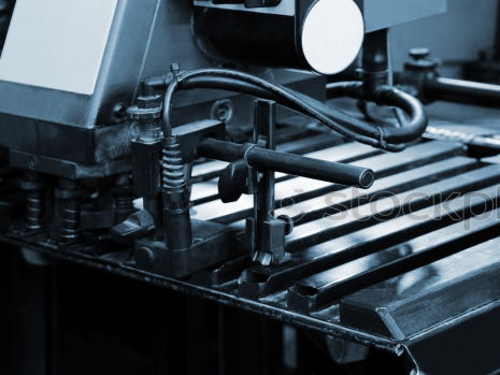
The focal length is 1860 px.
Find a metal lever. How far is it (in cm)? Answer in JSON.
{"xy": [286, 162], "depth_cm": 176.4}
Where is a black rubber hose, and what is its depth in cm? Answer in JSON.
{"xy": [308, 105], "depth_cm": 183.2}
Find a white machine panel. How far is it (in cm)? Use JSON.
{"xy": [65, 11], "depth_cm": 186.7}
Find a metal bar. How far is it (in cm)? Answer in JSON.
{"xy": [408, 227], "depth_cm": 191.5}
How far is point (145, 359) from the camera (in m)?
2.257
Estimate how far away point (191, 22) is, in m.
1.895
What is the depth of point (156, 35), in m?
1.862
